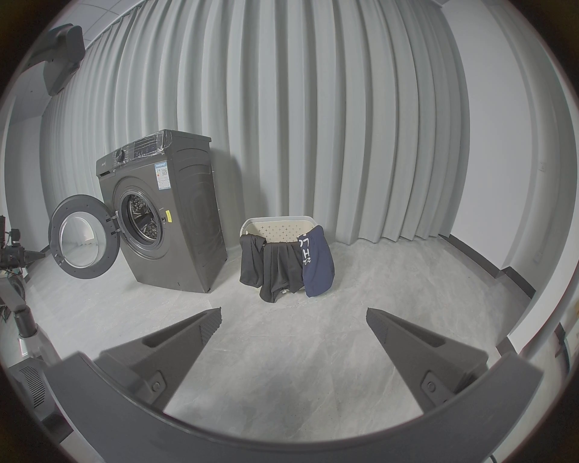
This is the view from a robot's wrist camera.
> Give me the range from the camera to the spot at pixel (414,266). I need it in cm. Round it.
96 centimetres.
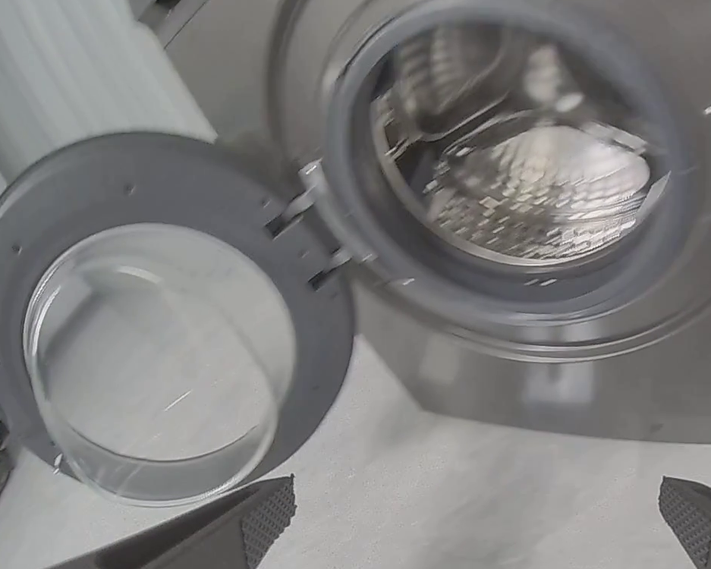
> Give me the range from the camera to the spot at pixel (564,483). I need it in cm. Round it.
51 centimetres.
